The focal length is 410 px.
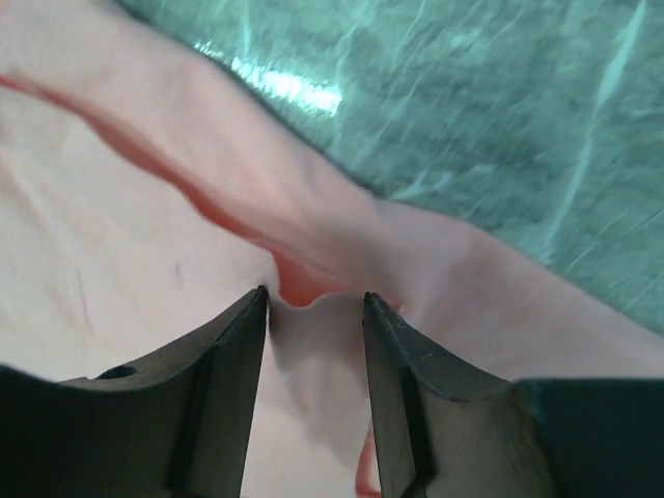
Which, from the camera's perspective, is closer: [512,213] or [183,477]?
[183,477]

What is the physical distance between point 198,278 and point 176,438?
0.11m

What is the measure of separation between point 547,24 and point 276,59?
0.09 meters

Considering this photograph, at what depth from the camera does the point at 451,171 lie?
0.488 feet

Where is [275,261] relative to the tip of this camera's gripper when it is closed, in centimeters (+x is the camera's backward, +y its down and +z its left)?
(-1.1, -1.4, 1.6)

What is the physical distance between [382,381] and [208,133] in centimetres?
11.1

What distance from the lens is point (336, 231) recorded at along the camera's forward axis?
0.15m

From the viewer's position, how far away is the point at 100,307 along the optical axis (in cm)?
18.0

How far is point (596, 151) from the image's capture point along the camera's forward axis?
0.14 m

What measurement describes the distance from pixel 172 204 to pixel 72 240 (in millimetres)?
51

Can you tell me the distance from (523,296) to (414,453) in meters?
0.12

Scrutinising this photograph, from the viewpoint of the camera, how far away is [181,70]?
14.8cm

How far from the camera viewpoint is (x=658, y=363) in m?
0.16

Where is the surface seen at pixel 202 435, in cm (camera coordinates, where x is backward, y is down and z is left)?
(-7.9, 3.6, 2.5)

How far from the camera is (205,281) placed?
0.17 metres

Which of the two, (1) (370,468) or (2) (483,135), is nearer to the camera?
(2) (483,135)

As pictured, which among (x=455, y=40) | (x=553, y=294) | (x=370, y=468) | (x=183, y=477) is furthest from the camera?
(x=370, y=468)

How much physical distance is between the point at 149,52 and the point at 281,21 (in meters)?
0.05

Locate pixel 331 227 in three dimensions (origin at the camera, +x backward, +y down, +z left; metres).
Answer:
(-0.151, -0.009, 0.000)

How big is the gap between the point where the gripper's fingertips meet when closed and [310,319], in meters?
0.02

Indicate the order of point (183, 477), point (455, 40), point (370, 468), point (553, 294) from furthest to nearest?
1. point (370, 468)
2. point (553, 294)
3. point (455, 40)
4. point (183, 477)

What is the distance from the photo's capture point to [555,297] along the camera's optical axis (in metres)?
0.16

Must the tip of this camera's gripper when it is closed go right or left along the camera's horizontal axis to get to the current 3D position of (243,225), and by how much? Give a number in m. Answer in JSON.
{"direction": "left", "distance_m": 0.028}

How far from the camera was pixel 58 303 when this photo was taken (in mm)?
183

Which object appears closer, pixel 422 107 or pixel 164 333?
pixel 422 107

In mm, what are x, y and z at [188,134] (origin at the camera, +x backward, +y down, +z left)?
(-154, -45, 54)

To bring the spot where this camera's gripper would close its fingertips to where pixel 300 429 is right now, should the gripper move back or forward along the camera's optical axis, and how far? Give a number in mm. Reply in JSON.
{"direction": "forward", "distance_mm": 46}
